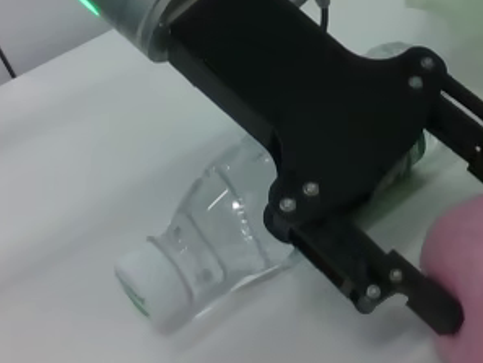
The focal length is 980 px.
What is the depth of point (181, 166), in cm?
59.2
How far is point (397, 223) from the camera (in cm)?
46.0
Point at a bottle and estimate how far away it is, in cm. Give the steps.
Position in the image: (215, 248)
Opposite edges: (181, 200), (242, 287)
Size in the image = √((242 - 181)² + (287 - 200)²) = 106 px
Real size ≈ 4.9 cm
Distance = focal length · real size / size in the image = 980 · 4.9 / 106 = 45.3 cm
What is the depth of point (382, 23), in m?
0.686
